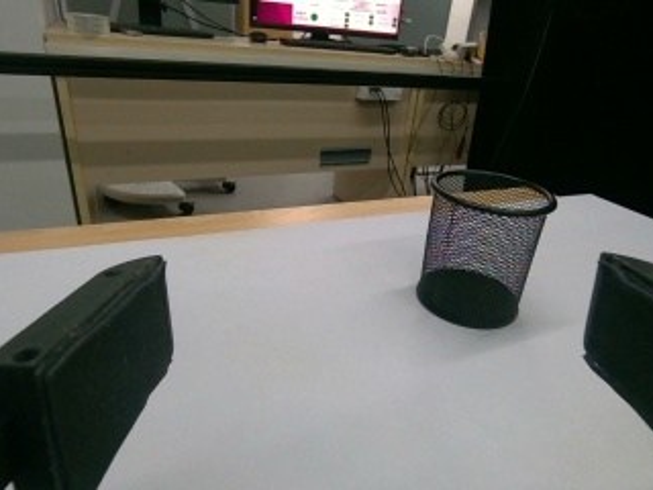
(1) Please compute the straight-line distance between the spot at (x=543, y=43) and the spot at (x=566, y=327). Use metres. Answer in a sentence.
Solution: The distance is about 1.233 meters.
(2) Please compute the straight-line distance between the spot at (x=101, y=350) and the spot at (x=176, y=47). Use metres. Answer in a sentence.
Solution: The distance is about 1.320 meters.
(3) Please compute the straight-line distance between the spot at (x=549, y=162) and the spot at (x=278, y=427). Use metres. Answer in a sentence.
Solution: The distance is about 1.358 meters.
